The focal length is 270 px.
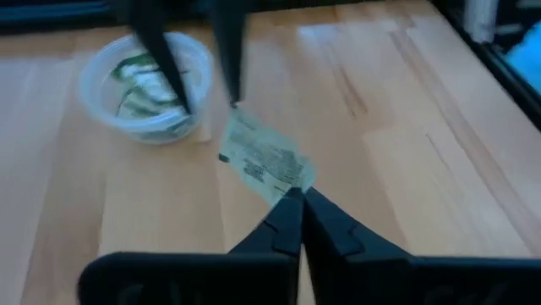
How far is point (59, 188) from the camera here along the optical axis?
22.7 cm

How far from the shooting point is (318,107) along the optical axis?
275 mm

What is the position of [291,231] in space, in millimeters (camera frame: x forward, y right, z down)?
(70, 5, 19)

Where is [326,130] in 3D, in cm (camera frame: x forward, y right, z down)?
(26.0, 5.1, -2.3)

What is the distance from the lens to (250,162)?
12.5 centimetres

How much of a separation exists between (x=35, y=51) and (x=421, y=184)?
0.432 metres

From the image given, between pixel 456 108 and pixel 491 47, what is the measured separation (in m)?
0.121

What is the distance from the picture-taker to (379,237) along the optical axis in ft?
0.220

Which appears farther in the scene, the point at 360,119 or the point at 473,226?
the point at 360,119

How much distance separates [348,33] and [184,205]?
0.277 m

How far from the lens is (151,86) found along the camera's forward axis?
23.2cm

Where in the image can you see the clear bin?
[149,85]

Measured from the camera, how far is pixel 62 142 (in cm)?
25.0

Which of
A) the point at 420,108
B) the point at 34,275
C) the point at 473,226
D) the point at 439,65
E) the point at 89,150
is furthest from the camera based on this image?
the point at 439,65

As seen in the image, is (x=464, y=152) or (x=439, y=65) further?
(x=439, y=65)

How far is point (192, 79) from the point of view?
0.242 meters

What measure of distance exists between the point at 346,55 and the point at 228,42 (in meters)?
0.241

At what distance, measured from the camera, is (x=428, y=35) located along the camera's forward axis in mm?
337
